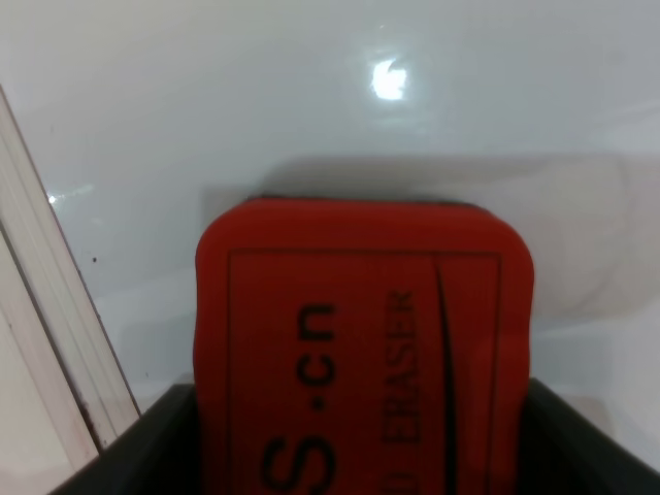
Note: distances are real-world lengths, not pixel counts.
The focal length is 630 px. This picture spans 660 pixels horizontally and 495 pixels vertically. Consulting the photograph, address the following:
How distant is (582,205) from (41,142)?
106mm

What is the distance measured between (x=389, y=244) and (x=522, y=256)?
0.070 feet

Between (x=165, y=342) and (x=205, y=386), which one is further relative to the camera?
(x=165, y=342)

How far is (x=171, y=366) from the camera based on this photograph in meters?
0.130

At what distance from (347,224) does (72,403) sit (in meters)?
0.075

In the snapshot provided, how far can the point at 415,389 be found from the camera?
10.0 cm

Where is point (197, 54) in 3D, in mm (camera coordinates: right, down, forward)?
(-25, -36, 120)

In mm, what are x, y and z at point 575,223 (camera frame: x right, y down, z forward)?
(48, -4, 123)

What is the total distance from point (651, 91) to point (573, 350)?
2.04 inches

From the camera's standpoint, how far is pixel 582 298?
0.411ft

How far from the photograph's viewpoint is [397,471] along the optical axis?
0.328ft

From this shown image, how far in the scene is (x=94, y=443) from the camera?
13.4 centimetres

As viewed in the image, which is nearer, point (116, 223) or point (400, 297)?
point (400, 297)

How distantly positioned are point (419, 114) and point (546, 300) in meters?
0.045

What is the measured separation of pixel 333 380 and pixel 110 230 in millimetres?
57

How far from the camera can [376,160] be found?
0.122 metres

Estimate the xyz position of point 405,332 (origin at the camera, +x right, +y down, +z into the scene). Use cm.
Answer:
(1.2, 1.4, 9.9)

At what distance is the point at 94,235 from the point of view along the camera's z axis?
0.414ft

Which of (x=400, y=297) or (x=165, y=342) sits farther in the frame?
(x=165, y=342)

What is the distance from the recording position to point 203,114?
122 millimetres

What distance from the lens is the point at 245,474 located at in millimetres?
99
